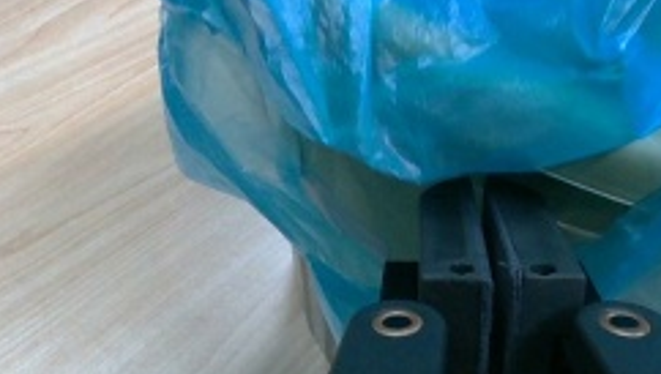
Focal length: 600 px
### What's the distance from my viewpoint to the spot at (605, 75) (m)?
Depth: 0.084 meters.

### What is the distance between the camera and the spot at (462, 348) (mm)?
Approximately 77 millimeters.

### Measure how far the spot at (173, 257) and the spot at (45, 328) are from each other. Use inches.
Around 2.3 inches, point to point.

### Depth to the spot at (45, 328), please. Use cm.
It's 26.3 centimeters away.

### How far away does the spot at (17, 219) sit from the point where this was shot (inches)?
11.6 inches, roughly.

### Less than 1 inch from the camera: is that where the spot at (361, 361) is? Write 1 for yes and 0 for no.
0

